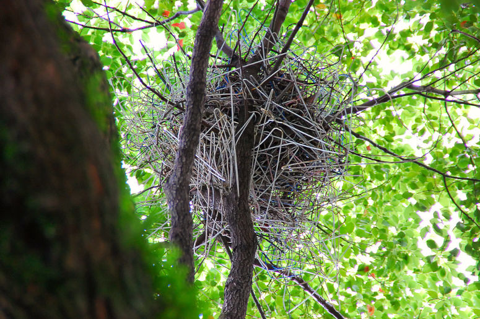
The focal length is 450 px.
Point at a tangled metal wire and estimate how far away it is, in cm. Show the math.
Position in the image: (276, 155)
Endpoints: (153, 61), (339, 235)
Size in pixels = √((339 - 153)² + (235 - 61)²) = 255 px
Physical size ≈ 72.0 cm
Distance = focal length × physical size / size in pixels = 450 × 72.0 / 255 = 127.1 cm
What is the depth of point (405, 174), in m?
1.746
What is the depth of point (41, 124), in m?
0.463
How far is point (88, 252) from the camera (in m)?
0.470
